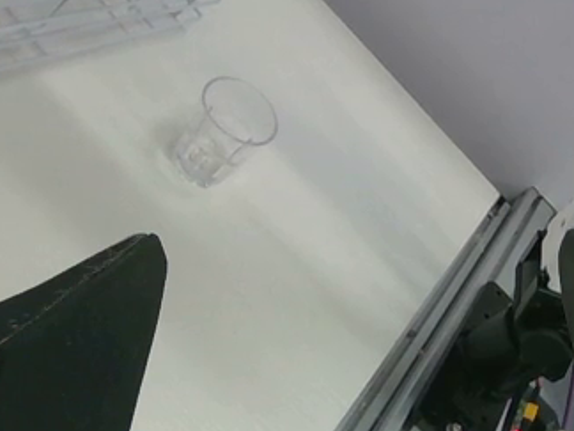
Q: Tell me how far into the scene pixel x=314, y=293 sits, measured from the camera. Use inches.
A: 22.2 in.
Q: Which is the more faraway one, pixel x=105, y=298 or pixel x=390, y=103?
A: Pixel x=390, y=103.
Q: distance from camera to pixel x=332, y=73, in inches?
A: 29.2 in.
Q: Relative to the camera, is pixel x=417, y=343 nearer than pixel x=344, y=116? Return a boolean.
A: True
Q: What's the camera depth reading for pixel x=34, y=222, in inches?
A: 18.4 in.
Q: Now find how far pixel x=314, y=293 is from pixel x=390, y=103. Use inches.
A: 11.8 in.
